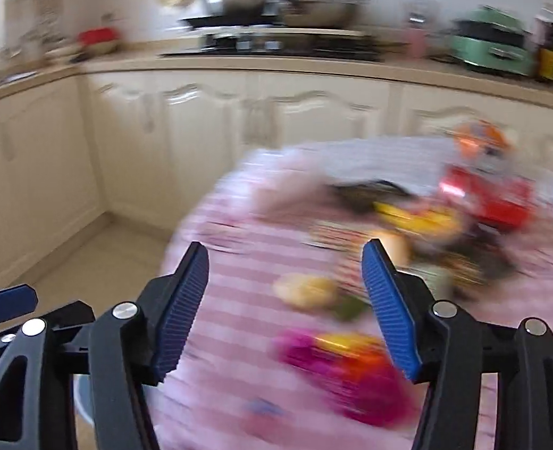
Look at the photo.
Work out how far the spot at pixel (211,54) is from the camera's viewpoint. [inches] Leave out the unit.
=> 37.4
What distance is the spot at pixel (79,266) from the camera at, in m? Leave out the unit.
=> 1.265
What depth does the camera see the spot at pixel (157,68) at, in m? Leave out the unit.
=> 0.970
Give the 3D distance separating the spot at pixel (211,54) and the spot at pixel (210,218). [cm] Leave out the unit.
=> 83.6
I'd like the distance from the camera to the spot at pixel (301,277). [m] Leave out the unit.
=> 0.254
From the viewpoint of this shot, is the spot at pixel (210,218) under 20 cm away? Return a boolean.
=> False
